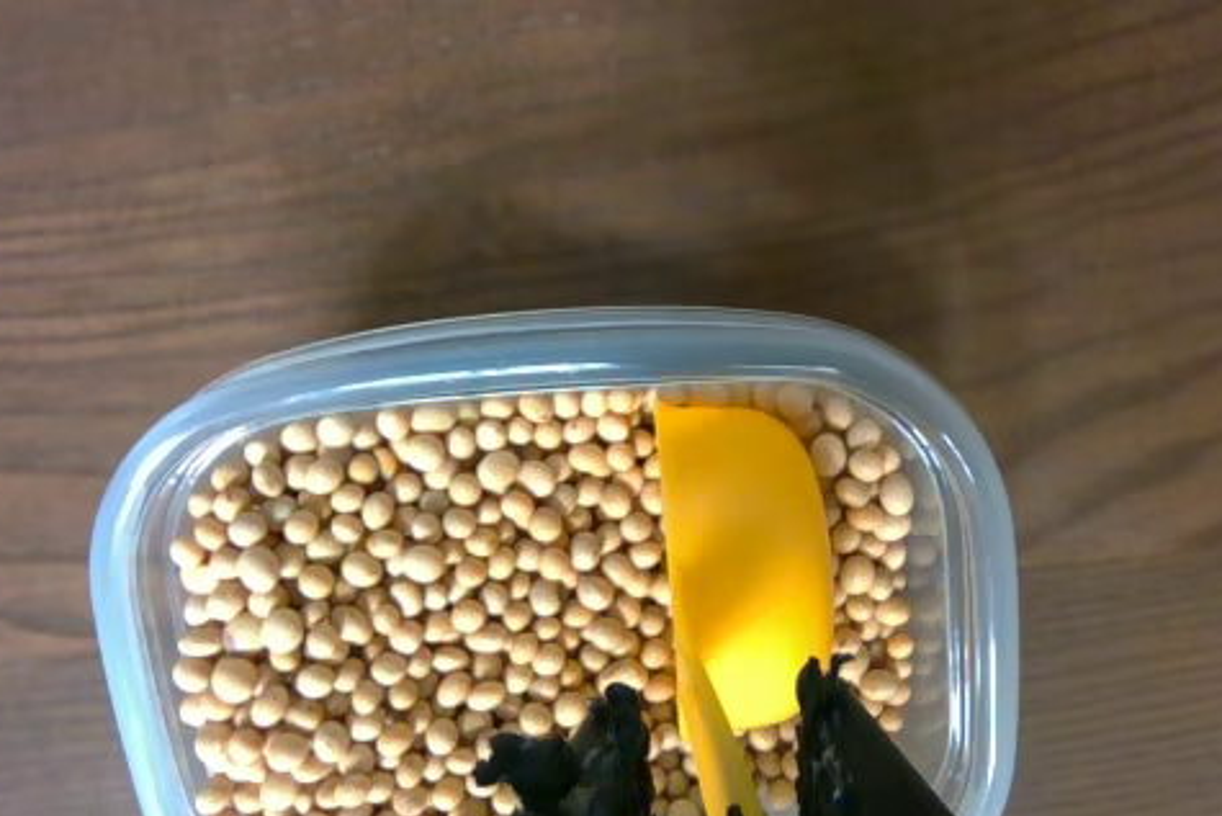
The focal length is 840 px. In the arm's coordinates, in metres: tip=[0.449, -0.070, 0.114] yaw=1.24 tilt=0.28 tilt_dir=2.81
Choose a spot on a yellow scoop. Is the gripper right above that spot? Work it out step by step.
Yellow scoop: pixel (742, 580)
Where the gripper would land: (694, 614)
Error right in the image: about 0.009 m
Error up in the image: about 0.005 m
Image right, in the arm's axes = (cos(yaw), sin(yaw)) = (cos(1.24), sin(1.24)) = (0.325, 0.946)
Image up, in the arm's axes = (-sin(yaw), cos(yaw)) = (-0.946, 0.325)
Move = error right * image right + error up * image up = 0.009 * (0.325, 0.946) + 0.005 * (-0.946, 0.325) = (-0.002, 0.010) m
Target = tip + move = (0.449, -0.070) + (-0.002, 0.010) = (0.447, -0.060) m
Distance to move = sqrt((-0.002)^2 + 0.010^2) = 0.010 m
Lined up (within 0.02 m)? 0.010 < 0.02, so yes
